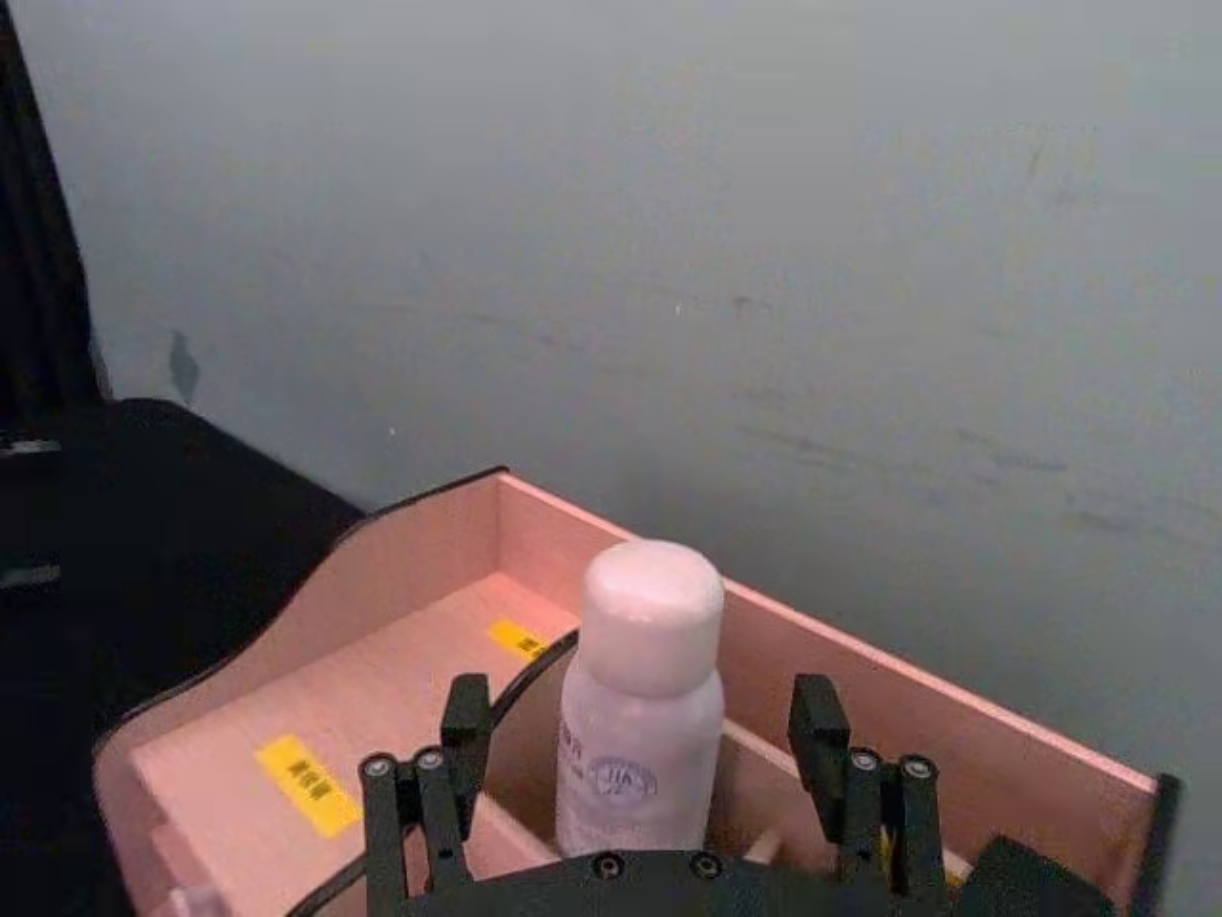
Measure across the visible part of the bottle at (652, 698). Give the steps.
Physical size ≈ 4.1 cm
Endpoints: (561, 696), (722, 701)
Size in the image = √((722 - 561)² + (701 - 696)²) = 161 px
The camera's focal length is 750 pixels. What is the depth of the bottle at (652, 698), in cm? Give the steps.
Distance from the camera = focal length · physical size / size in the image = 750 · 4.1 / 161 = 19.1 cm
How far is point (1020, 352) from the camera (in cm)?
27.9
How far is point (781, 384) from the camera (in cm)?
34.4
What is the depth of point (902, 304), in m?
0.301
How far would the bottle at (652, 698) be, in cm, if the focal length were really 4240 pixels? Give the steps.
Distance from the camera = focal length · physical size / size in the image = 4240 · 4.1 / 161 = 108.0 cm
